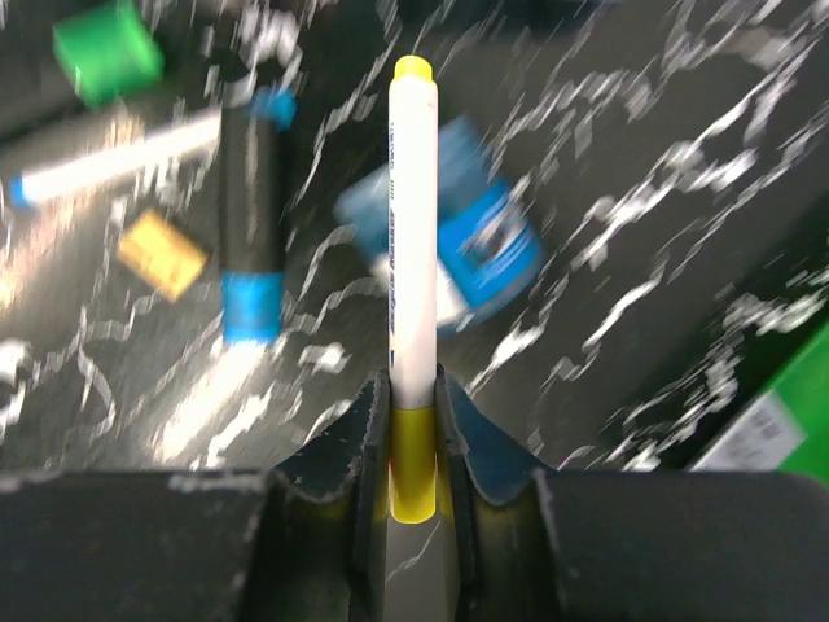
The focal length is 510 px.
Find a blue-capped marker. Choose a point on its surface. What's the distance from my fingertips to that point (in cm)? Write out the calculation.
Where the fingertips would meet: at (413, 382), depth ≈ 14.9 cm
Blue-capped marker: at (254, 158), depth ≈ 21.6 cm
Ahead = object depth − fingertip depth = 21.6 − 14.9 = 6.7 cm
Right of the fingertips ≈ -6.9 cm
Down from the fingertips ≈ -8.7 cm
Straight-line distance = √(ahead² + right² + down²) = √(6.7² + (-6.9)² + (-8.7)²) = 13.0 cm
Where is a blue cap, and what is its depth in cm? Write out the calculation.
Position in the image: (251, 297)
Edge pixels: (251, 274), (251, 340)
Apparent size = 340 − 274 = 66 px
Real size ≈ 3.1 cm
Distance from the camera = focal length × real size ÷ apparent size = 510 × 3.1 ÷ 66 = 24.0 cm
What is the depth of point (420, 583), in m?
0.30
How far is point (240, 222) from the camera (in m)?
0.22
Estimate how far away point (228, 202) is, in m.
0.22
